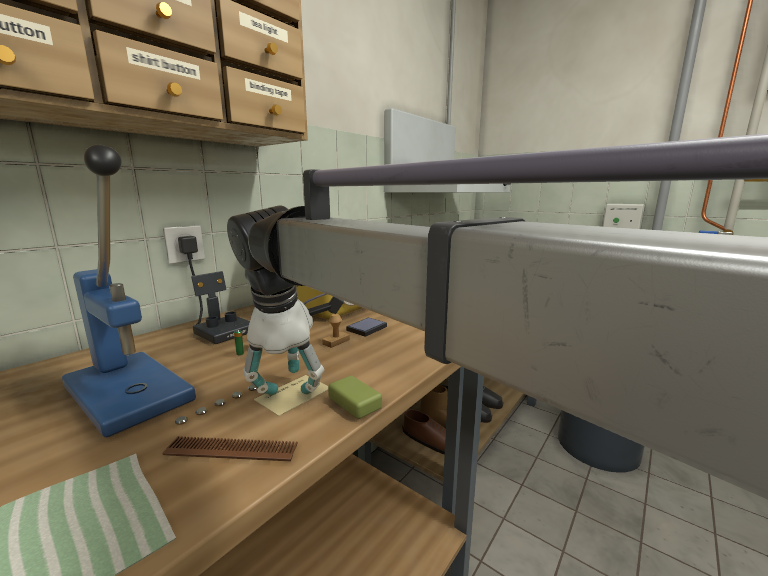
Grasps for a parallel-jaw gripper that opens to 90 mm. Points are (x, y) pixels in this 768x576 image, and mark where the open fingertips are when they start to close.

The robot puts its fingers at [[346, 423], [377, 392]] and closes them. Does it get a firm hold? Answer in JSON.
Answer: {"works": true}

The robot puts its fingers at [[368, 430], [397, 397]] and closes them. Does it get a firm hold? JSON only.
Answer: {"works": false, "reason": "slips"}

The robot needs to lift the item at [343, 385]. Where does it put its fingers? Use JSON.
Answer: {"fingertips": [[341, 416], [384, 399]]}

